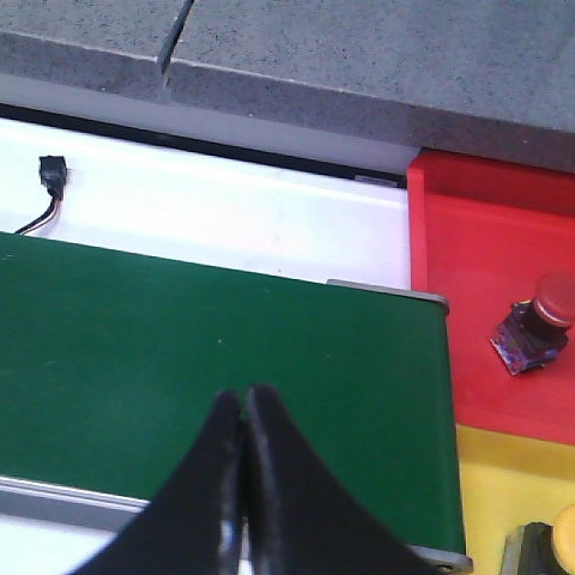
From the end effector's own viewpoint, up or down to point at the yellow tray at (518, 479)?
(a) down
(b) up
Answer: a
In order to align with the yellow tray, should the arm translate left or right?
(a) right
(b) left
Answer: a
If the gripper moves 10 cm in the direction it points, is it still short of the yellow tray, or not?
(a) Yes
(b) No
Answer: a
